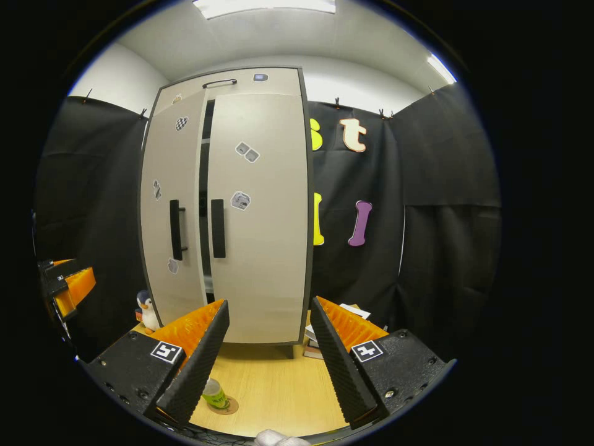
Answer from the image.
### Find the distance between the surface at x=340, y=124 and the surface at x=374, y=204. Roughly is fine. Answer in a sentence.
It's about 62 cm.

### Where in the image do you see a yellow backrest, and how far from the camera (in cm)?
There isn't a yellow backrest in this view.

### Tell me if the surface at x=227, y=214 is nearer to the camera than 20 cm.
No

